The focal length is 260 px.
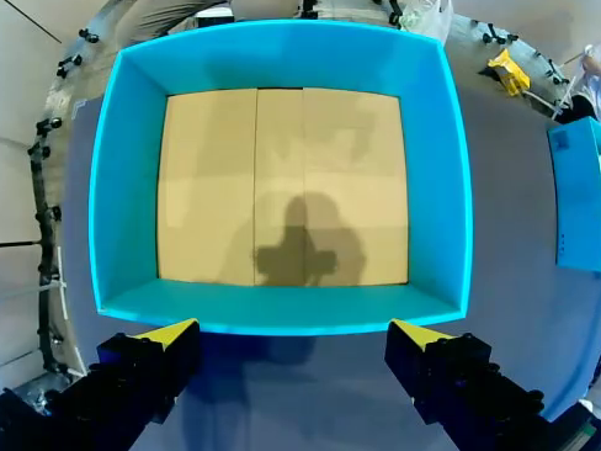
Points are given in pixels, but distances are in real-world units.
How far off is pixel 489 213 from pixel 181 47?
1.652 feet

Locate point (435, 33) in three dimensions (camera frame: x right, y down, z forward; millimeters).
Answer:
(778, -1093, 1038)

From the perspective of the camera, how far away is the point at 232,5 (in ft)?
1.732

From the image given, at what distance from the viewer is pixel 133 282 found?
26.9cm

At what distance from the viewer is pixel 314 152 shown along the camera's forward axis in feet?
1.114

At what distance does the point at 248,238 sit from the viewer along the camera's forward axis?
1.107 ft

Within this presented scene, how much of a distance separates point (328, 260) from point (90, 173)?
42.3cm

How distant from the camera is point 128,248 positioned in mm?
264

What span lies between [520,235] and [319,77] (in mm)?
441

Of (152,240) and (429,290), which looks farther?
(152,240)

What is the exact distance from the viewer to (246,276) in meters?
0.336

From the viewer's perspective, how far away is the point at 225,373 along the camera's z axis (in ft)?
1.117

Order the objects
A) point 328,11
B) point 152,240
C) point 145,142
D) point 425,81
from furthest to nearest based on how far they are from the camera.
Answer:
point 328,11
point 152,240
point 145,142
point 425,81

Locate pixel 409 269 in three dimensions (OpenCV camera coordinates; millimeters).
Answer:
(154, 62, 342)

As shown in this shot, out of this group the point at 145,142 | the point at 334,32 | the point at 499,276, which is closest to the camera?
the point at 334,32

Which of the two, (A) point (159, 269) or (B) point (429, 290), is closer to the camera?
(B) point (429, 290)

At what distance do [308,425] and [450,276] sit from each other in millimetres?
334

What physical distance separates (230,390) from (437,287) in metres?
0.334

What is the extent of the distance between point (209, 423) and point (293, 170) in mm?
444

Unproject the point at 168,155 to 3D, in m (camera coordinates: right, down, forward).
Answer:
(-0.191, -0.101, 0.333)

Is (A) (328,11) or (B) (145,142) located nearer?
(B) (145,142)

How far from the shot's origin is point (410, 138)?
0.323m

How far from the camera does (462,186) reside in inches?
8.34
